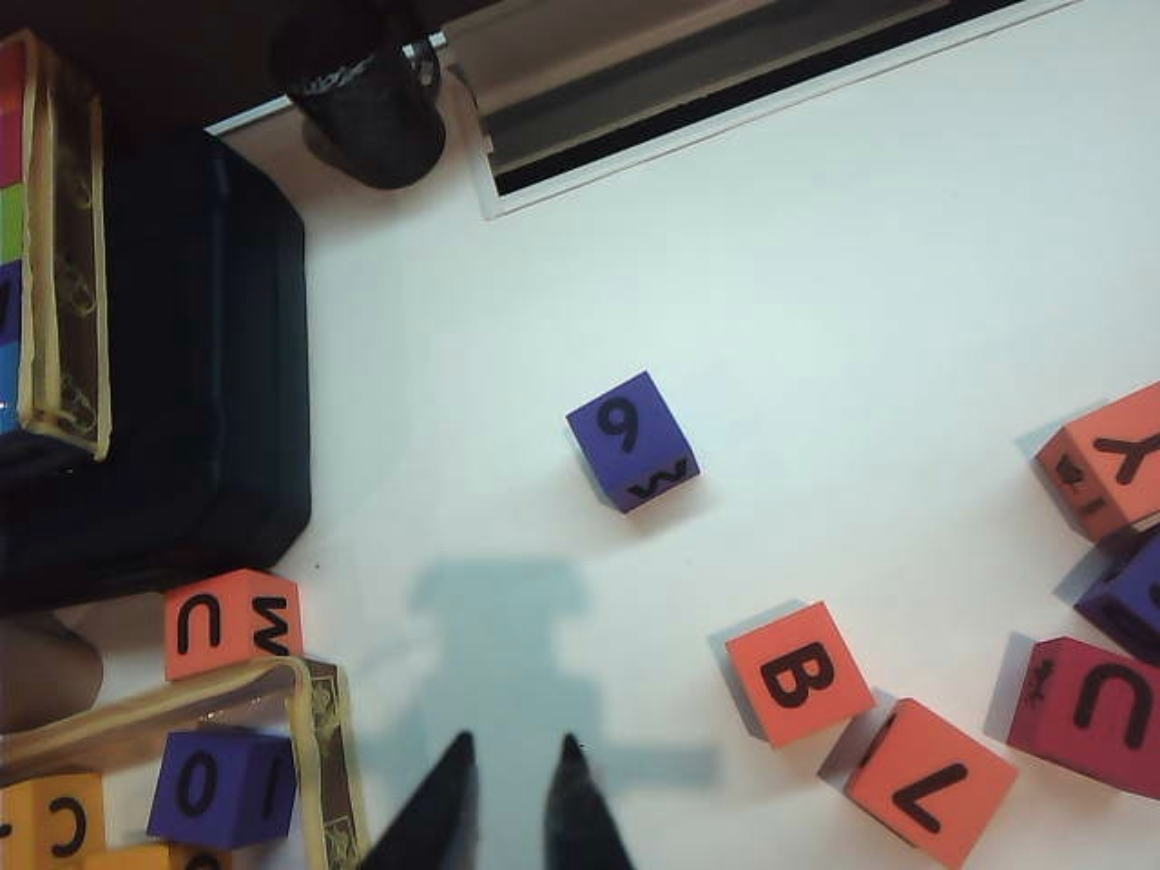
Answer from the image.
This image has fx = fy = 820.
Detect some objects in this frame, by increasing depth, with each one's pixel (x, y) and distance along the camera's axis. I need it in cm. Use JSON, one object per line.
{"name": "red letter block", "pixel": [1082, 707], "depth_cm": 34.3}
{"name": "orange letter block", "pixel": [923, 778], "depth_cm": 34.8}
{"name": "orange letter block", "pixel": [1104, 464], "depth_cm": 37.0}
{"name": "orange letter block", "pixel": [796, 671], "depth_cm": 37.3}
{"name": "purple letter block", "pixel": [232, 789], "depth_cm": 41.4}
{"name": "purple letter block", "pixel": [635, 448], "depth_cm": 42.3}
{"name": "black plastic box", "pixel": [205, 472], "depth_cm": 43.1}
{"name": "purple letter block", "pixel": [9, 272], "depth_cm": 43.2}
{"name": "orange letter block", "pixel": [49, 821], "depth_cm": 44.1}
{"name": "orange letter block", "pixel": [241, 615], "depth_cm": 44.4}
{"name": "red letter block", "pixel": [13, 64], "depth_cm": 48.3}
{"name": "black mug", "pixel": [372, 115], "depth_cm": 51.7}

